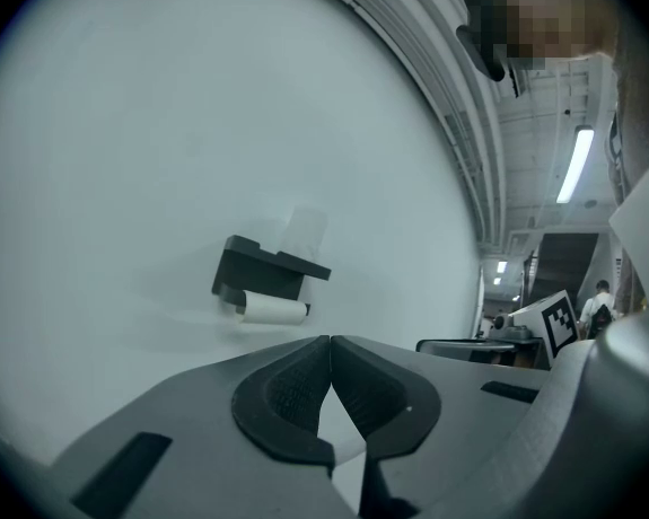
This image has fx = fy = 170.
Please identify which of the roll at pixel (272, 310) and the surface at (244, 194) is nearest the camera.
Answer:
Going with the roll at pixel (272, 310).
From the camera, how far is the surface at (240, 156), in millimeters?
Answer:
Estimated at 263 millimeters.
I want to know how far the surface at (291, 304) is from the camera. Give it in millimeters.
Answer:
The depth is 257 millimeters.
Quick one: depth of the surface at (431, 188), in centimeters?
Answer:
Roughly 86.6 centimeters from the viewpoint.
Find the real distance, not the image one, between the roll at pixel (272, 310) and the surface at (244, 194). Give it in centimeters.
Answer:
They're about 20.7 centimeters apart.
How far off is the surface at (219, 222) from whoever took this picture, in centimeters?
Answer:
It's about 25.5 centimeters away.
